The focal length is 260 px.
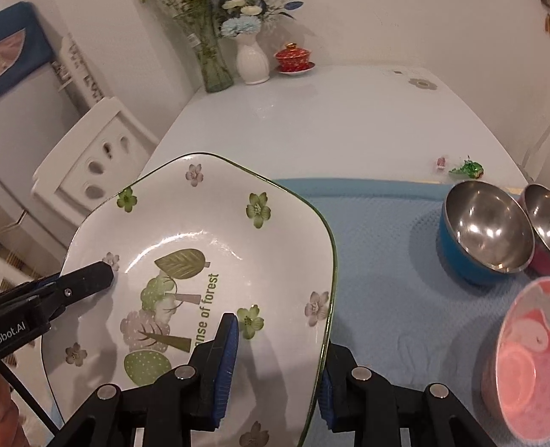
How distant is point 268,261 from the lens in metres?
0.130

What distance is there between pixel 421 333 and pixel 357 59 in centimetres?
77.8

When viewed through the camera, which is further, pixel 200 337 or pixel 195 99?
pixel 195 99

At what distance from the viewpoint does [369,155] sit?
0.384 metres

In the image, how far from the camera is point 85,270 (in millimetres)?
128

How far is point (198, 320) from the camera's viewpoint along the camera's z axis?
0.130 m

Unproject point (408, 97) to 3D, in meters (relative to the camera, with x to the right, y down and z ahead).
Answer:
(0.307, -0.302, 0.504)

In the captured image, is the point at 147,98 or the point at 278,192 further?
the point at 147,98

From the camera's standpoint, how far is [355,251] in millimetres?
273

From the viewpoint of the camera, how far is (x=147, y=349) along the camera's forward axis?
128mm

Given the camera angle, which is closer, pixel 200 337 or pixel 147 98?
pixel 200 337

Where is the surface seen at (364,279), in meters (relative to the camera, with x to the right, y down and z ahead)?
(0.091, 0.055, 0.250)

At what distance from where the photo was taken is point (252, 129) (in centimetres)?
49.7

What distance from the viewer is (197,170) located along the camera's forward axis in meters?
0.152

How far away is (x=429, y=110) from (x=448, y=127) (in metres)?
0.068

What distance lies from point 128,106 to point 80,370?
755 mm

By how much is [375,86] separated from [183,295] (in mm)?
641

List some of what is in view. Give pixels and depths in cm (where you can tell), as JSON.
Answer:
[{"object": "pink patterned bowl", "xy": [537, 359]}, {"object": "blue mat", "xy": [392, 262], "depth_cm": 25.6}, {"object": "blue steel bowl", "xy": [482, 232], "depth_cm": 23.0}]
